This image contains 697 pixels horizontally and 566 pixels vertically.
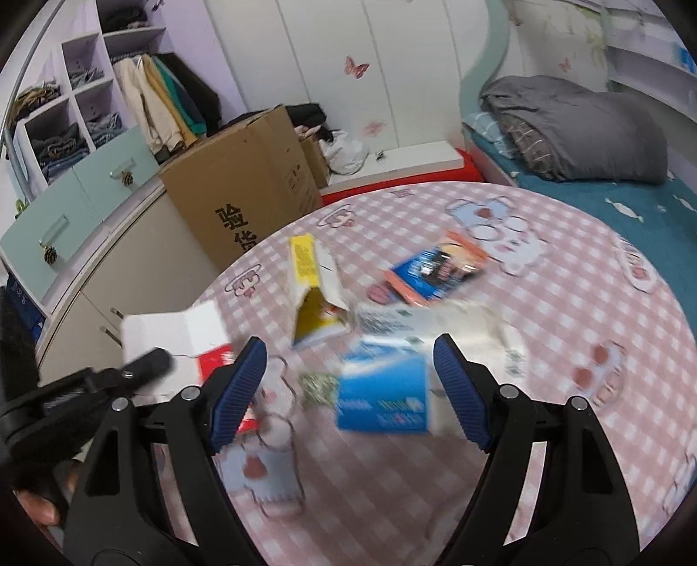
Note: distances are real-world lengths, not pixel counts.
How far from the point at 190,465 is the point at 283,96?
149.4 cm

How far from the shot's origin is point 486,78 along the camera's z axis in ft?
3.199

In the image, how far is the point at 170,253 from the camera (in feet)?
2.706

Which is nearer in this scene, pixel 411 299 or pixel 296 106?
pixel 411 299

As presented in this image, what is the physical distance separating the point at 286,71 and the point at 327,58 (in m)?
0.216

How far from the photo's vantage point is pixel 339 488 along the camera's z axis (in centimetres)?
12.4

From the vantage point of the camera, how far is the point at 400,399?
0.138 metres

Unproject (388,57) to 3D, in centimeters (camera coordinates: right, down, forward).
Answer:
(18.3, -102.4, 100.2)

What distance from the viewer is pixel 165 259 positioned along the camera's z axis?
2.622 feet

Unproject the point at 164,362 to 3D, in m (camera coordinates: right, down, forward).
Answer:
(-0.126, 0.064, 0.142)

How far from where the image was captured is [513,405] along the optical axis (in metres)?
0.060

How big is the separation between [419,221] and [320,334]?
6.51 inches

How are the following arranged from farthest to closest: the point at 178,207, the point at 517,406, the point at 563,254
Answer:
the point at 178,207, the point at 563,254, the point at 517,406

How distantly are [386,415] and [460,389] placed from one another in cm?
7.4

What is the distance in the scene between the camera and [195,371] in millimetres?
153

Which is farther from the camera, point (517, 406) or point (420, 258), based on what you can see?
point (420, 258)

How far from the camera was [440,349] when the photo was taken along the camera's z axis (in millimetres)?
107

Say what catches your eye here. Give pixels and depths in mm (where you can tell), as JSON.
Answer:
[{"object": "grey duvet", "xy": [575, 126]}, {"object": "small crumpled wrapper", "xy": [320, 385], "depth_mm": 175}]
